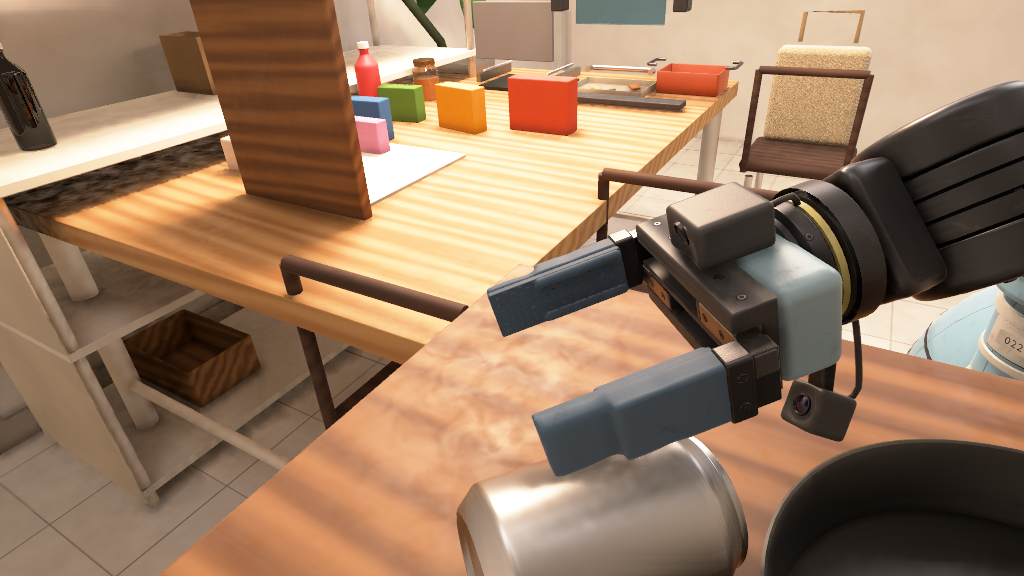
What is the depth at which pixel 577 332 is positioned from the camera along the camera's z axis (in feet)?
1.766

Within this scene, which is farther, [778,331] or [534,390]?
[534,390]

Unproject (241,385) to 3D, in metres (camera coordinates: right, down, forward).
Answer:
(-0.842, 0.303, 1.809)

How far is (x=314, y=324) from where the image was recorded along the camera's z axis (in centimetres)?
86.8

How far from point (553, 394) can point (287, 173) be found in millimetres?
904

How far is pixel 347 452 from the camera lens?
422mm

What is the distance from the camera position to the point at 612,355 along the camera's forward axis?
50.6 cm

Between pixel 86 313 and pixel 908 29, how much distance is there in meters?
3.952

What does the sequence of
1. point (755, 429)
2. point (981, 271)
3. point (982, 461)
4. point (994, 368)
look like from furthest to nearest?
point (994, 368) > point (755, 429) > point (982, 461) > point (981, 271)

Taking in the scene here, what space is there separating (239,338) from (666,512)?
72.54 inches

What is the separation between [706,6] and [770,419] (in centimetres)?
384.4

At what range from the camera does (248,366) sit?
1.832m

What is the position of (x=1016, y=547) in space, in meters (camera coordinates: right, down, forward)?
(0.285, 0.147, 0.329)

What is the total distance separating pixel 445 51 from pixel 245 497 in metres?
1.685

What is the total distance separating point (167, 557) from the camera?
1.378m

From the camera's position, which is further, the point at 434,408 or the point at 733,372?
the point at 434,408

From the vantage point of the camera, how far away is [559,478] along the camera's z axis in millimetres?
280

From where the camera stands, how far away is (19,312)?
126.9 centimetres

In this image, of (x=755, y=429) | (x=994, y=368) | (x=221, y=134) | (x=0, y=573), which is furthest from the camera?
(x=221, y=134)

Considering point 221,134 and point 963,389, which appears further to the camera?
point 221,134

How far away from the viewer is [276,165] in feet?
3.834

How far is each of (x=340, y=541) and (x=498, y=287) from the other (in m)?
0.191

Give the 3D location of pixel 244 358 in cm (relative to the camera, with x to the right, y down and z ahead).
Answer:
(-83.4, 22.0, 181.2)
